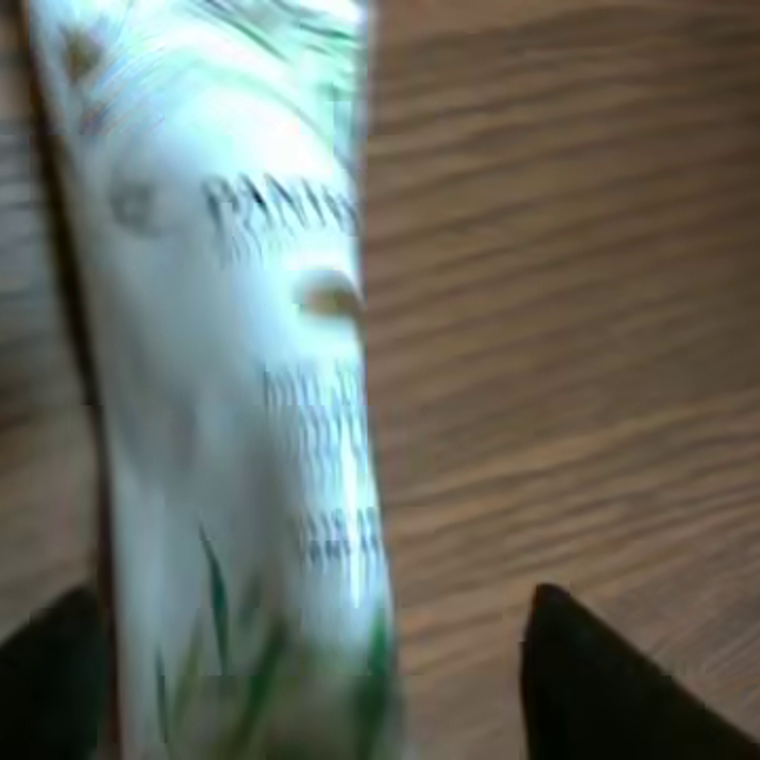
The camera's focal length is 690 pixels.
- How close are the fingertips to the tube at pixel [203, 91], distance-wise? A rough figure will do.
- roughly 3 inches
